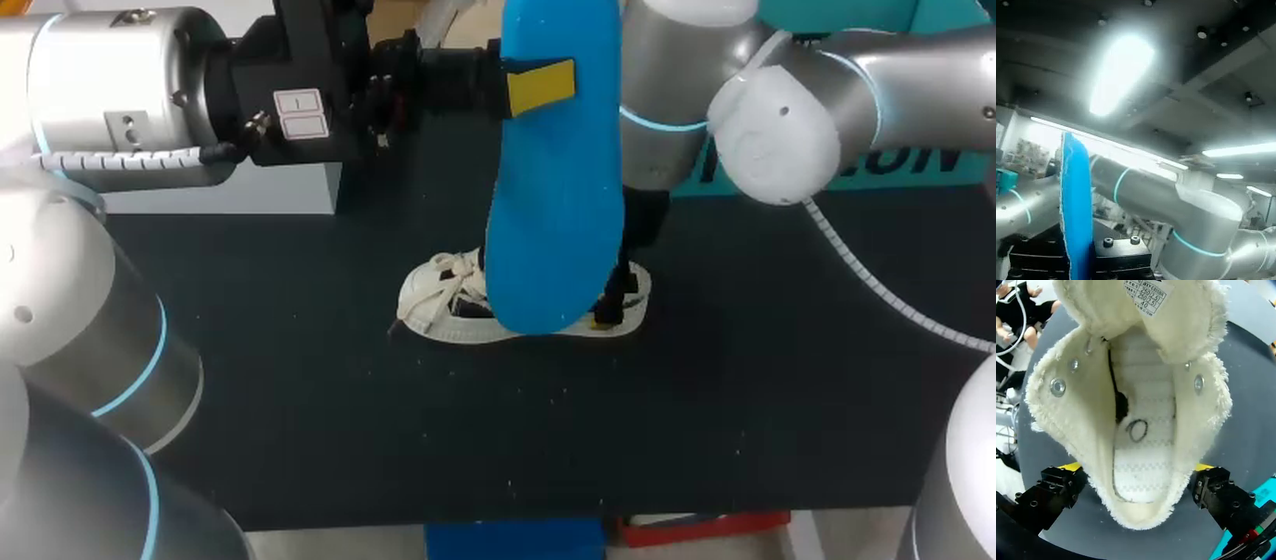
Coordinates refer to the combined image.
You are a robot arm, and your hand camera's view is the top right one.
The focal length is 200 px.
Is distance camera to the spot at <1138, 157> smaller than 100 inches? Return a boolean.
False

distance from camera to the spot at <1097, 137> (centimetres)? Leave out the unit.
563.6

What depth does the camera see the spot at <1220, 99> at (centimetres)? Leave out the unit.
353.2

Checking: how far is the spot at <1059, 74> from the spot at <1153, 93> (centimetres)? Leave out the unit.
199.5

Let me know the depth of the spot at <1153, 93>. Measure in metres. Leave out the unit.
4.002

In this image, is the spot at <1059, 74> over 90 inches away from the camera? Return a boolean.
True

